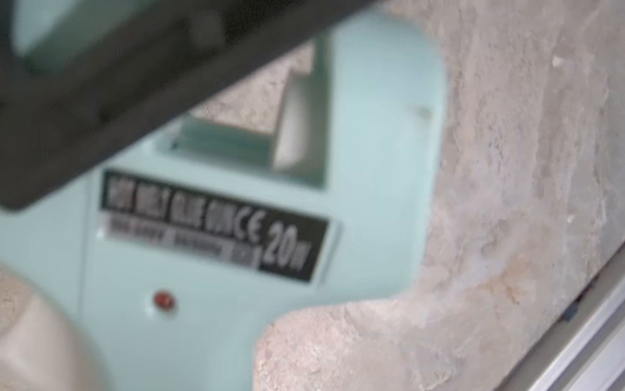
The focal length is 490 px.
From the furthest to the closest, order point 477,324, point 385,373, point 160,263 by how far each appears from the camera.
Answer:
point 477,324 → point 385,373 → point 160,263

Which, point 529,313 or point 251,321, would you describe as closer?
point 251,321

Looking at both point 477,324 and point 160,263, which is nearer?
point 160,263

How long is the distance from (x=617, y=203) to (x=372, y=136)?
12.57 inches

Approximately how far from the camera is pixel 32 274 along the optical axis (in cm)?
7.0

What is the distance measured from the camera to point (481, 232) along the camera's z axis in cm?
31.4

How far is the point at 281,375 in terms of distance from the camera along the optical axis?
0.878ft

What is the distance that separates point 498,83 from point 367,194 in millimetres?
267

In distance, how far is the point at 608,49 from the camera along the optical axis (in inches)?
13.54

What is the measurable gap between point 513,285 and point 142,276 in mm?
289

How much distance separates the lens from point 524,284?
324 mm

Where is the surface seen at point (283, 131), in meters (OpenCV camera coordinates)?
(-0.005, -0.009, 0.076)

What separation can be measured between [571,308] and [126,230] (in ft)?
1.059

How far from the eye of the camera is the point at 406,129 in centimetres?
7.4

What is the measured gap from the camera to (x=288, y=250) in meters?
0.075

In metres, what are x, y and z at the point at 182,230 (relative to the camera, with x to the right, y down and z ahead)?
(-0.020, 0.005, 0.072)

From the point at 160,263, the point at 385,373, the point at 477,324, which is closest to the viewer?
the point at 160,263

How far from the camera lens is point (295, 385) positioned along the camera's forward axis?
0.270 metres

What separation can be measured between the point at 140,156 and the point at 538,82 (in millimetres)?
303

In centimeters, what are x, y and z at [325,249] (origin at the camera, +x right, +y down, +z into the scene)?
(0.1, 0.8, 7.6)

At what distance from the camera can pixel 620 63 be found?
1.137ft

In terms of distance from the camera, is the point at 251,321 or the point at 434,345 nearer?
the point at 251,321

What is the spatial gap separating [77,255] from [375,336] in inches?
9.45
